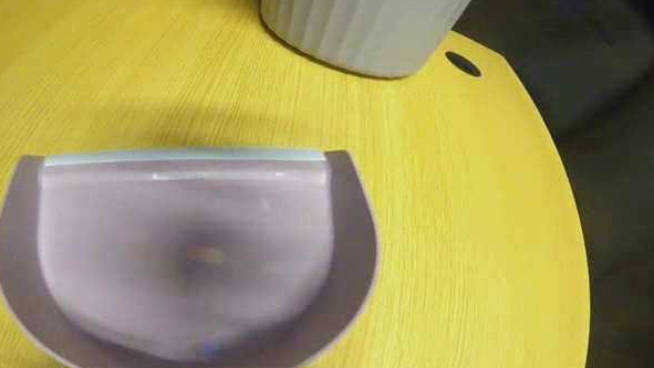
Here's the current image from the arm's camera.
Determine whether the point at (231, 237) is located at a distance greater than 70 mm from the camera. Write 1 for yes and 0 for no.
1
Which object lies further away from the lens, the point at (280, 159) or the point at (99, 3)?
The point at (99, 3) is more distant.
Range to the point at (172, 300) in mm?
140 mm or so.
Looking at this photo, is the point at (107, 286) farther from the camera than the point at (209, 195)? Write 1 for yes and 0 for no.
0
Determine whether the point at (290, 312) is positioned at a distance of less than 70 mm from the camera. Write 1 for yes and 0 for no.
0
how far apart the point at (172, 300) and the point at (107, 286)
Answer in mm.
About 31 mm, straight-line.
